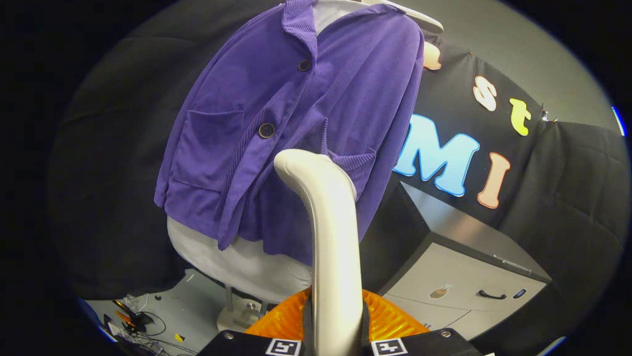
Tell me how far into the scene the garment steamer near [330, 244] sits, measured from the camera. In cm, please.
11.7
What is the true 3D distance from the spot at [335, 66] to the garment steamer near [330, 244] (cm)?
25.5
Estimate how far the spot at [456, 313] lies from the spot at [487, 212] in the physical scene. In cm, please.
70.8
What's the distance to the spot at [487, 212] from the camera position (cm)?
69.0
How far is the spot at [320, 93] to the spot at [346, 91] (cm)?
3.6
